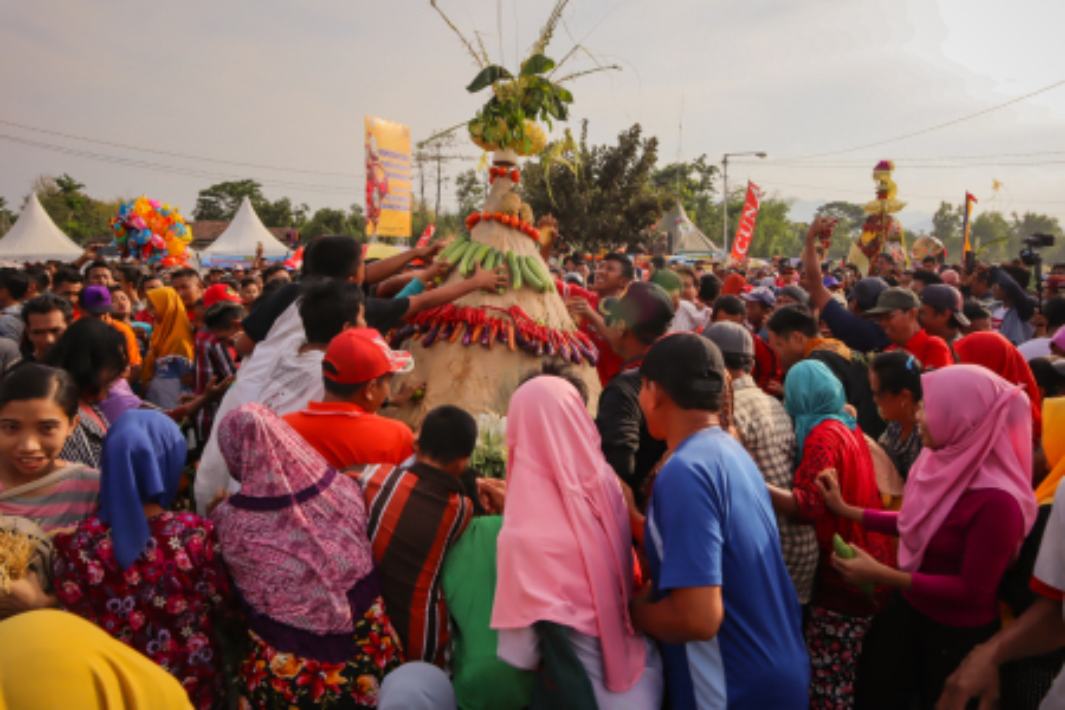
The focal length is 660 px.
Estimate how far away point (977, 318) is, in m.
5.930
